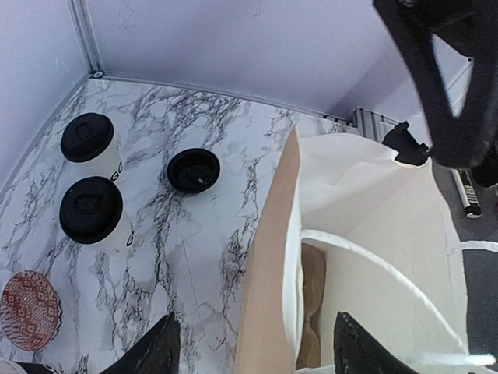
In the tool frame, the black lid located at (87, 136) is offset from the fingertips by 24 cm left, 3 cm up and 26 cm forward.
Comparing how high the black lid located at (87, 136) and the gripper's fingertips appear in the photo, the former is higher.
